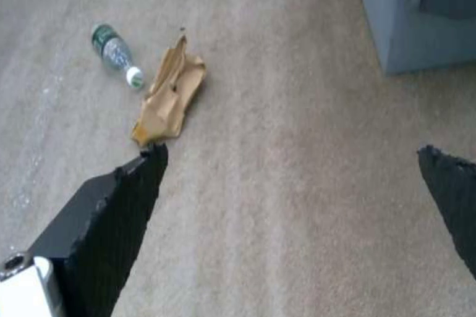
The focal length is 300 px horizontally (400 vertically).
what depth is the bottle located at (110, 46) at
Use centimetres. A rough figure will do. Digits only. 65
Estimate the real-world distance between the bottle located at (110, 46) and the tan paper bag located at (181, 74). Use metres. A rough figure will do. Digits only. 0.19
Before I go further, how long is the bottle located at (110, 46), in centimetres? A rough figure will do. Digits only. 16
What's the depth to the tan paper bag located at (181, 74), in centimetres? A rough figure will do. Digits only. 60
